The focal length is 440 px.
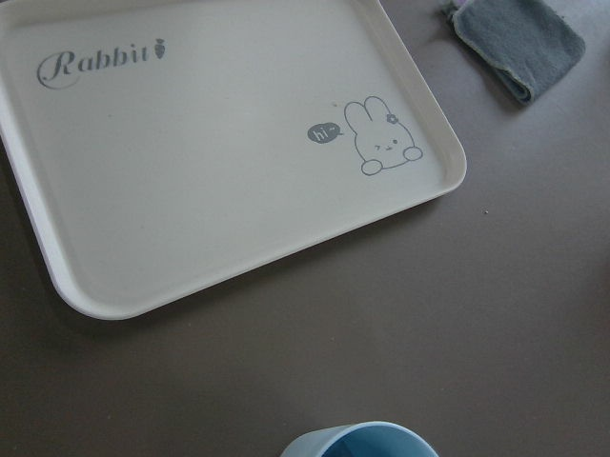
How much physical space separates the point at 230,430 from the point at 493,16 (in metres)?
0.44

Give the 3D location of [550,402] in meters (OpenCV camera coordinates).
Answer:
(0.181, 0.127, 0.327)

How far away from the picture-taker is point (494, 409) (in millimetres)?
311

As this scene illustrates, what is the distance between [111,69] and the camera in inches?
11.89

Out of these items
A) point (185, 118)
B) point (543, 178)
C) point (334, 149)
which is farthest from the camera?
point (543, 178)

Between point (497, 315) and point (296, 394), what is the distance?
168 millimetres

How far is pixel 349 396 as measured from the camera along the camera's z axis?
28.3 cm

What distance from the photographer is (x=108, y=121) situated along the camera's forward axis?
0.953ft

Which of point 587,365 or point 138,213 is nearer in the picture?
point 138,213

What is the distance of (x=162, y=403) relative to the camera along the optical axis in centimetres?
24.9

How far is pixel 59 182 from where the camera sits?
26.9cm

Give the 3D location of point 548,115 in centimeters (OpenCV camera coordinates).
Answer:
(23.5, -11.2, 42.8)

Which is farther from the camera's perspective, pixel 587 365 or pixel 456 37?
pixel 456 37

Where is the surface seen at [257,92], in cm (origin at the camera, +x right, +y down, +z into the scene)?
(-3.6, -10.4, 33.3)

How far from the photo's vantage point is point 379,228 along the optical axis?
32.9 cm

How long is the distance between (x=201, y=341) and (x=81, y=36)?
223mm

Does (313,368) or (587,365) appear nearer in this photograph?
(313,368)

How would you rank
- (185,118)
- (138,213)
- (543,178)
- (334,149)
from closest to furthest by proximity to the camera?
(138,213) → (185,118) → (334,149) → (543,178)

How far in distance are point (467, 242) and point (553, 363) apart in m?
0.11

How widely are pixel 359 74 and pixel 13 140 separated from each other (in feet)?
0.84

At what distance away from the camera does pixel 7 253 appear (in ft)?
0.82

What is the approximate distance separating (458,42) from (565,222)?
0.19m

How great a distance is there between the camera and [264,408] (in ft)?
0.87
